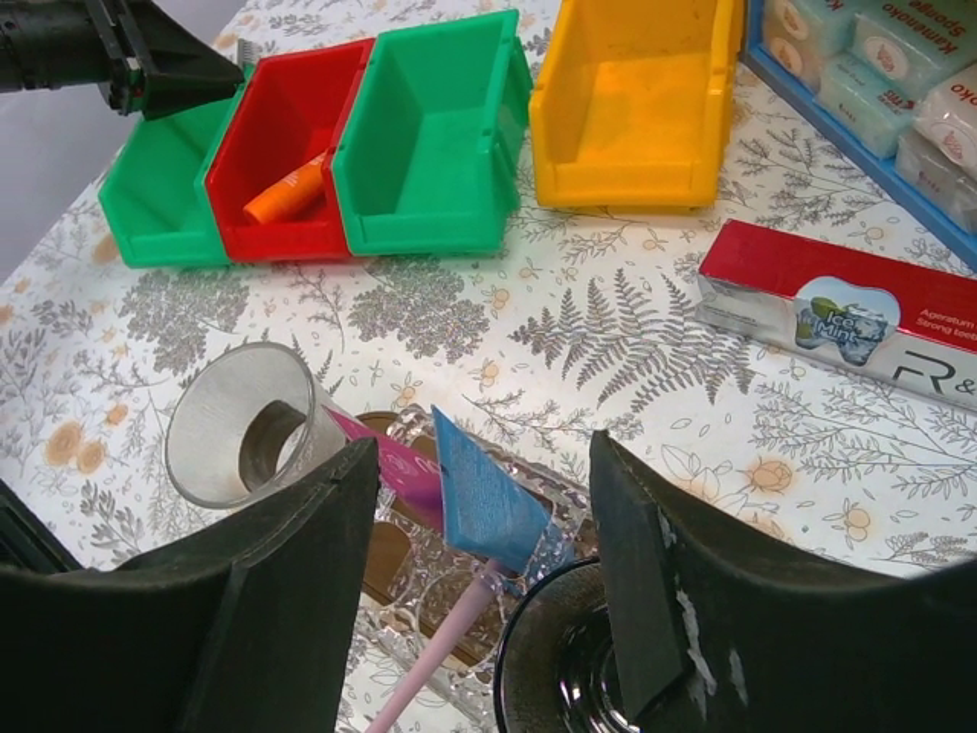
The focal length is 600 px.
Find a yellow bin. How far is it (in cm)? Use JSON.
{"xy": [632, 98], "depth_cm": 46.9}
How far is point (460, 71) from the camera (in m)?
0.49
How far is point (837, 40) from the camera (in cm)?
36.8
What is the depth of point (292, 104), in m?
0.55
